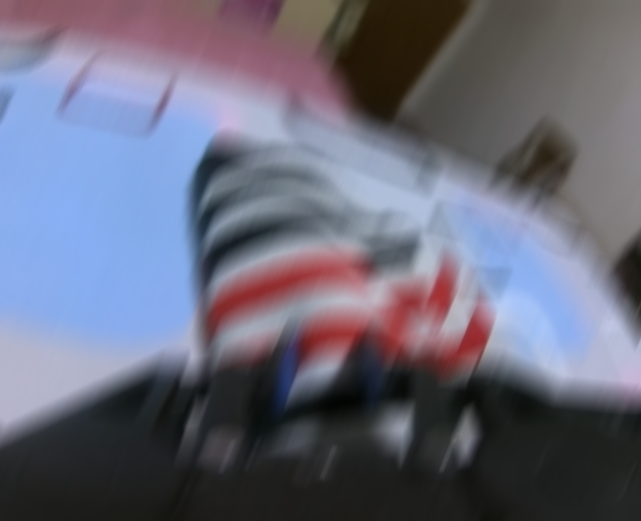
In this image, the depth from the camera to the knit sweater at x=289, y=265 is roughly 0.2 m.
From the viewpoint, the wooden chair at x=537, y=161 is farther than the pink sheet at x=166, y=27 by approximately 1.0 m.
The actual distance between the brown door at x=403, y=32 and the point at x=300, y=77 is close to 2.1 m.
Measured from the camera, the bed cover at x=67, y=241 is 0.2 m away.
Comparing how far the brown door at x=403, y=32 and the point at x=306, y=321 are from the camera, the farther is the brown door at x=403, y=32.
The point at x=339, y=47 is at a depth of 2.7 m.
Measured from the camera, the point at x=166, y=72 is 0.4 m away.
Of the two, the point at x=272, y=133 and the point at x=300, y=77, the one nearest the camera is the point at x=272, y=133.
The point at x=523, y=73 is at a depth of 2.3 m.
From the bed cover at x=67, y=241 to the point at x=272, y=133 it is 0.3 m.
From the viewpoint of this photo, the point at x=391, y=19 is 2.7 m away.
